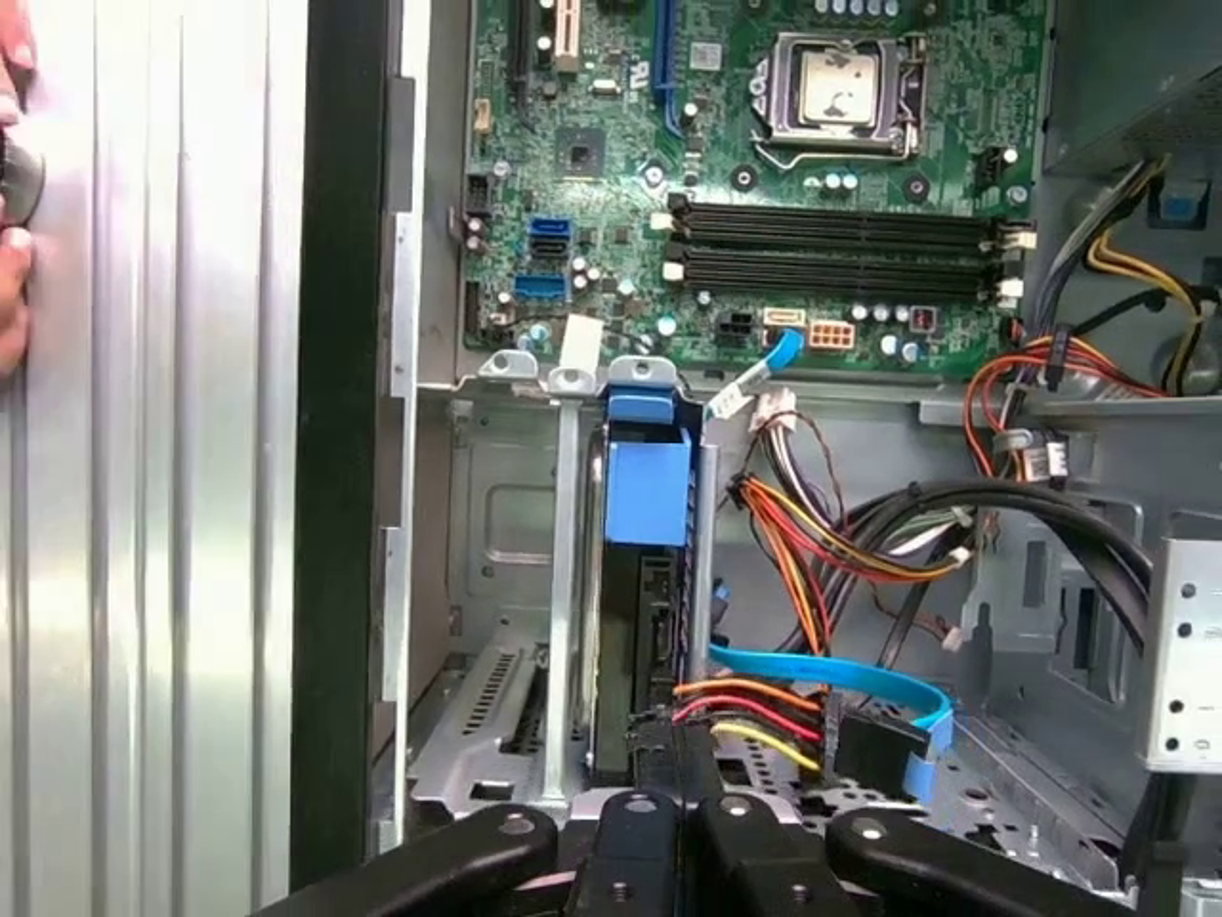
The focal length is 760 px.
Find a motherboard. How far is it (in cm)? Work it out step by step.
Location: (711, 176)
Edges: (468, 171), (1031, 190)
Apparent span = sqrt((1031 - 468)^2 + (190 - 171)^2) = 563 px
Physical span ≈ 24.4 cm
Distance from the camera = focal length * physical span / apparent span = 760 * 24.4 / 563 = 32.9 cm
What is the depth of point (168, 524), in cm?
35.9
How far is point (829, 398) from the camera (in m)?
0.341
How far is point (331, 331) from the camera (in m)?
0.179
